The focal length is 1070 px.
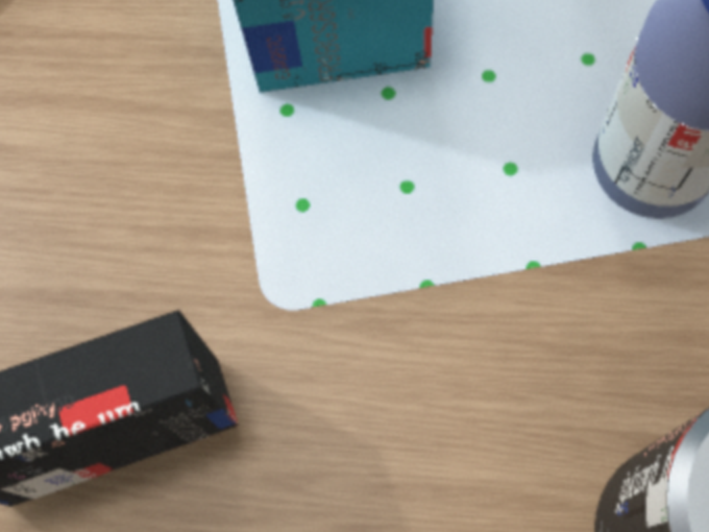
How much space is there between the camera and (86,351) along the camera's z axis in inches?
13.31

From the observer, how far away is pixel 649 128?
0.359 metres

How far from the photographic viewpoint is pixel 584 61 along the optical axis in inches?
17.50

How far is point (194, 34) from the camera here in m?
0.457

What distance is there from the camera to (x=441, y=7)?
455mm

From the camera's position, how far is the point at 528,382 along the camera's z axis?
40.6cm

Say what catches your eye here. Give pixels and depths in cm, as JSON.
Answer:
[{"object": "box", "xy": [71, 414], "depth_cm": 33.3}]
